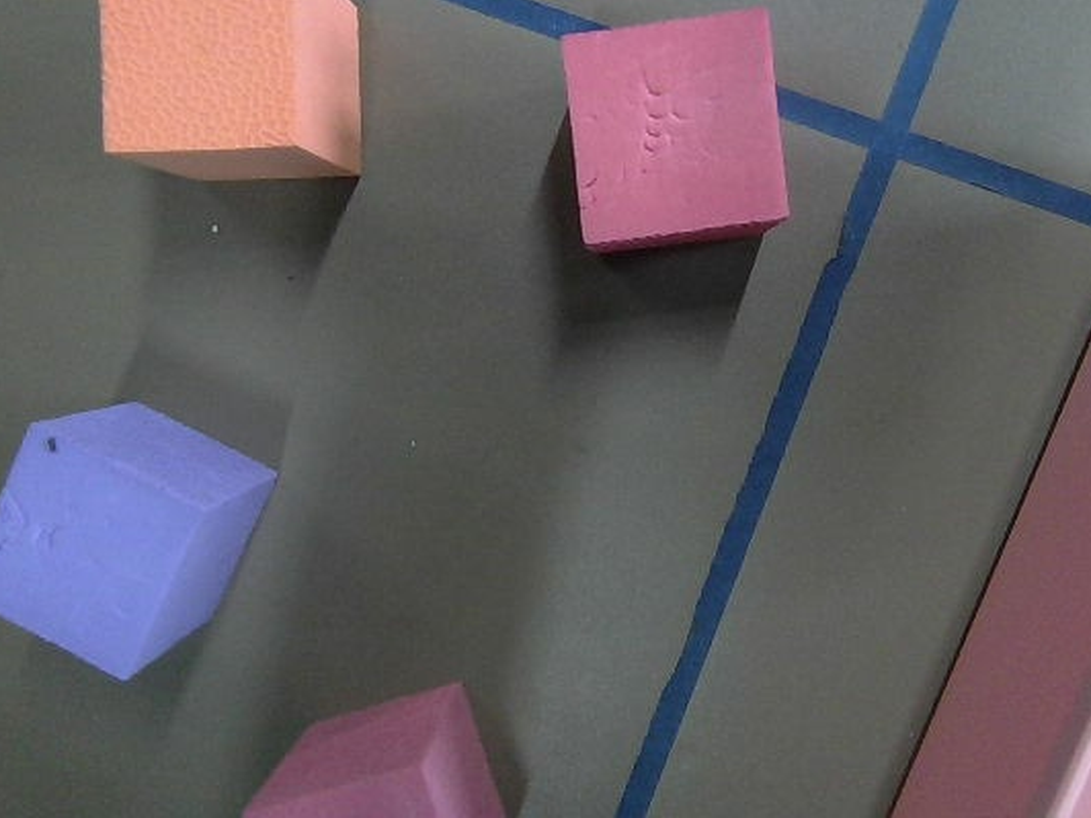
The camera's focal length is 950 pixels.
If the robot picked up the purple cube at pixel (396,757), which horizontal direction would it need to carry it to reach the block at pixel (113,542)? -> left
Is the block at pixel (113,542) too wide relative to a 10 cm gripper opening? -> no
Image-space vertical direction needed to move the block at pixel (113,542) onto the purple cube at pixel (396,757): up or down? -> down
